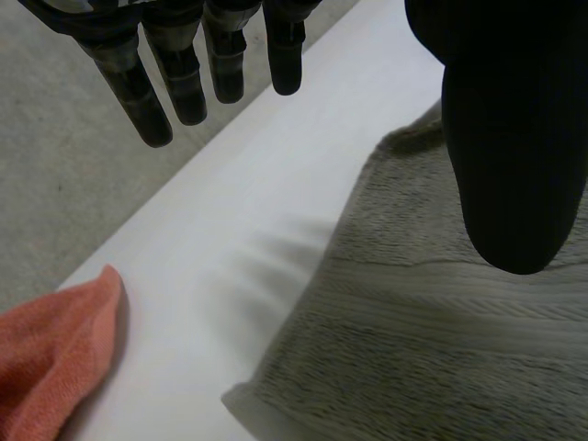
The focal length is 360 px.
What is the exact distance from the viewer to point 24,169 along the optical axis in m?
0.49

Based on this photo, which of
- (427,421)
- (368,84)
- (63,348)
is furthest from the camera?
(368,84)

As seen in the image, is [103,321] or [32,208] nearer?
[103,321]

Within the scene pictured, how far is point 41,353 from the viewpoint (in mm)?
307

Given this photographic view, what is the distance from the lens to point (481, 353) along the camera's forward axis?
0.14 meters

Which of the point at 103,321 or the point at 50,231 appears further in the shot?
the point at 50,231

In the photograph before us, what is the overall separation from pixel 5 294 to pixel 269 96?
50.0cm

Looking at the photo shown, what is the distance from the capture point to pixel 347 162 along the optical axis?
0.29 meters

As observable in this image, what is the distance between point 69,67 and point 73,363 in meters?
0.44

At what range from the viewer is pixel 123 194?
573 millimetres

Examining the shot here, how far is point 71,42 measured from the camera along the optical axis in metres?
0.50

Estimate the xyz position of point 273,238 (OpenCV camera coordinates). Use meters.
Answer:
(-0.017, 0.011, 0.278)

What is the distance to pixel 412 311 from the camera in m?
0.17

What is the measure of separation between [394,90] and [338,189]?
0.14m

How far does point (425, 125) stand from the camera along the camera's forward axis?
0.27 m

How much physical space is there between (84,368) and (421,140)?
285mm

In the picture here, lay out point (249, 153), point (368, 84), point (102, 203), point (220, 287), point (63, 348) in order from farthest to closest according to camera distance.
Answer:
point (102, 203) → point (249, 153) → point (368, 84) → point (63, 348) → point (220, 287)

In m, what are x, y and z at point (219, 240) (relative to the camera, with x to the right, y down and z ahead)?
(-0.069, 0.015, 0.328)

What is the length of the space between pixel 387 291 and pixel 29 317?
32.6 centimetres

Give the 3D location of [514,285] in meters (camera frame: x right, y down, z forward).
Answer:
(0.091, 0.026, 0.149)

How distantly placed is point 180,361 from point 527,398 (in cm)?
19.3

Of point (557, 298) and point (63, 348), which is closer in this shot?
point (557, 298)

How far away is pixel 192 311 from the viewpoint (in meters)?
0.27
